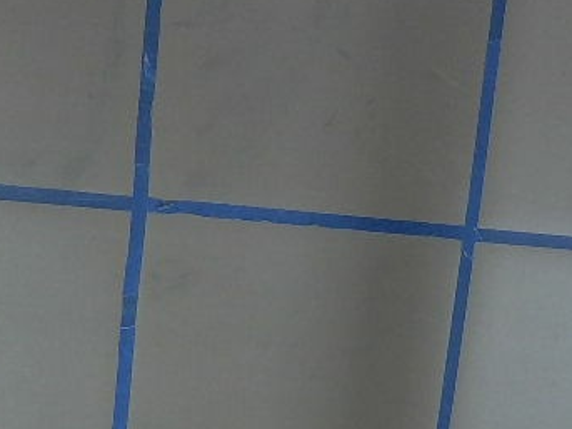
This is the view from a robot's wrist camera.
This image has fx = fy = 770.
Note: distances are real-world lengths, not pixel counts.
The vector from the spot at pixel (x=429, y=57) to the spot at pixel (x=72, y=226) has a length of 26.5 cm.
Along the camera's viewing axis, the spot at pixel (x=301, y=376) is 53.4 cm out.
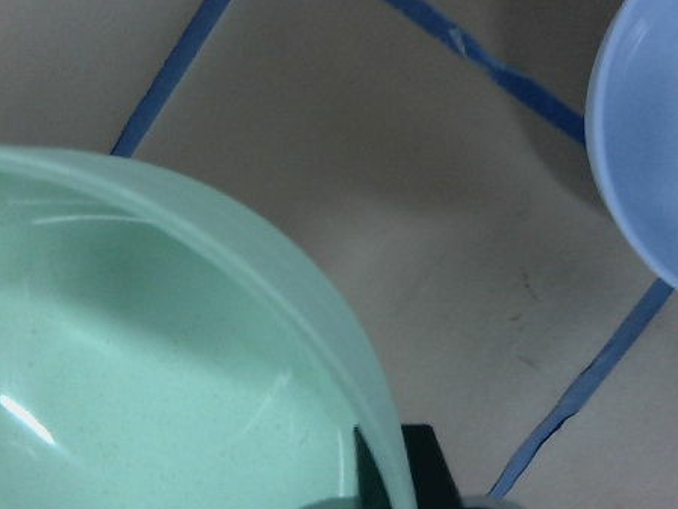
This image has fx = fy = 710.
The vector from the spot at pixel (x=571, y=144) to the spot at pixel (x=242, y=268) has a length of 20.9 cm.
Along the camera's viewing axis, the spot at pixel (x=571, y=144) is 31.2 cm out.
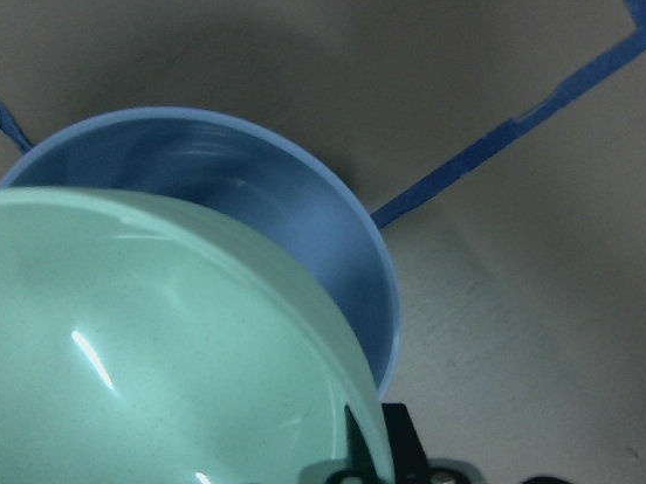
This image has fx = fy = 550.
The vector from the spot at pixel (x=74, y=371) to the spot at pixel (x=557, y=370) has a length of 24.0 cm.
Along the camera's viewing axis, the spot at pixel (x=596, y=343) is 28.8 cm out.
